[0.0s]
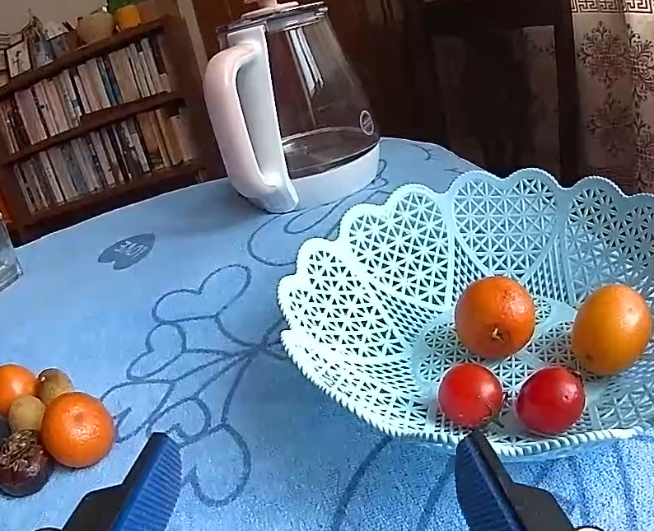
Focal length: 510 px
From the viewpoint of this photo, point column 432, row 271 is 12 inches away.
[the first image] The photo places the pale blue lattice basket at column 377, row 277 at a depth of 11 inches.
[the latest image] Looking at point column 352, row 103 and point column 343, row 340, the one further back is point column 352, row 103.
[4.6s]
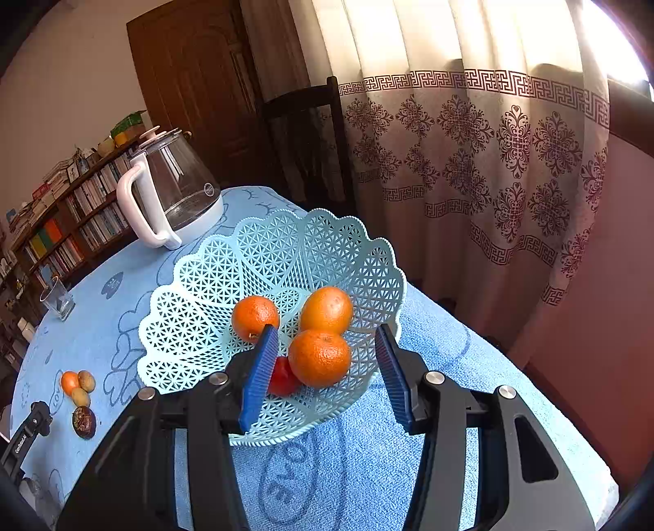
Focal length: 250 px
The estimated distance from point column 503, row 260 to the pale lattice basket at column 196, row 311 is 25 inches.
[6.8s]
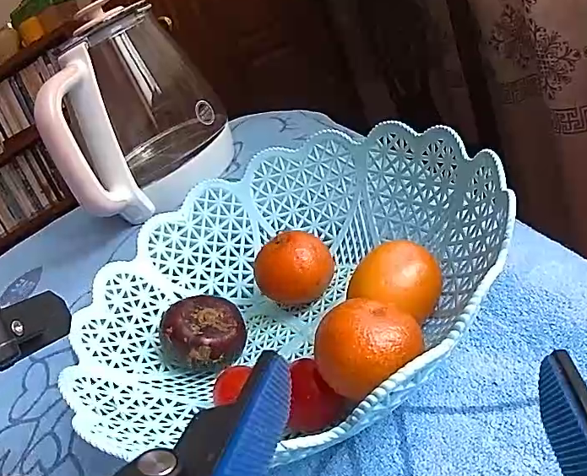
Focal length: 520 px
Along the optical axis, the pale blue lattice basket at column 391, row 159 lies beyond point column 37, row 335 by 4 inches.
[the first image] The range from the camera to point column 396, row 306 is 11 inches.
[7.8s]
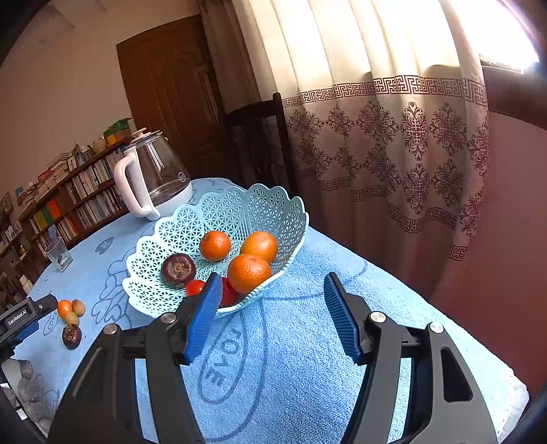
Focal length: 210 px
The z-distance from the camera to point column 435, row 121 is 15 inches.
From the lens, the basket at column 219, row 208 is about 12 inches away.
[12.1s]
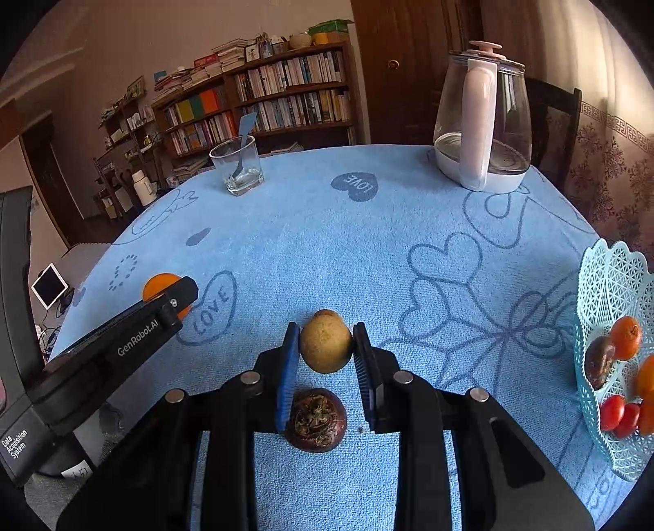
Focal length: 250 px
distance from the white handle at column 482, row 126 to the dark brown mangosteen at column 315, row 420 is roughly 11 inches
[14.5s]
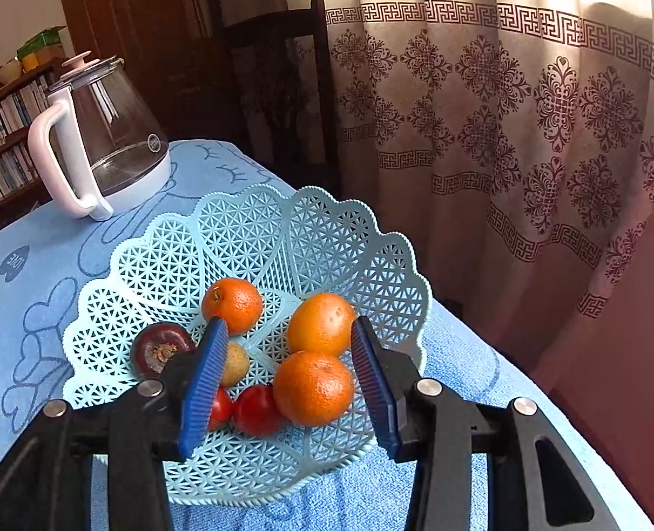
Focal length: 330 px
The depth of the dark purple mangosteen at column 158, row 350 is 7 inches.
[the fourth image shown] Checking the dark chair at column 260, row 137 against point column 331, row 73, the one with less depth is point column 331, row 73.
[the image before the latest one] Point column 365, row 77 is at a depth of 50 inches.
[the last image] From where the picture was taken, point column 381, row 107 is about 30 inches away.
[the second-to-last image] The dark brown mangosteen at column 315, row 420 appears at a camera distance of 5 inches.
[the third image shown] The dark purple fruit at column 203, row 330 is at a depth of 9 inches.
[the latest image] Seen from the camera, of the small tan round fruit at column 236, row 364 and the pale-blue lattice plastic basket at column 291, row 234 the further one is the pale-blue lattice plastic basket.
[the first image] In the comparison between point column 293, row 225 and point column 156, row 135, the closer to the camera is point column 293, row 225.
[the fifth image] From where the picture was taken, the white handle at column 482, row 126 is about 7 inches away.
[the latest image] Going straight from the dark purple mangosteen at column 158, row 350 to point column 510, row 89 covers 24 inches.
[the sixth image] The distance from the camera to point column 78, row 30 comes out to 39 inches.
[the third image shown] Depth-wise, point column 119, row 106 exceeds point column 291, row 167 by 5 inches.
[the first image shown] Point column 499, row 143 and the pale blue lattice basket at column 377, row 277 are 38 inches apart.
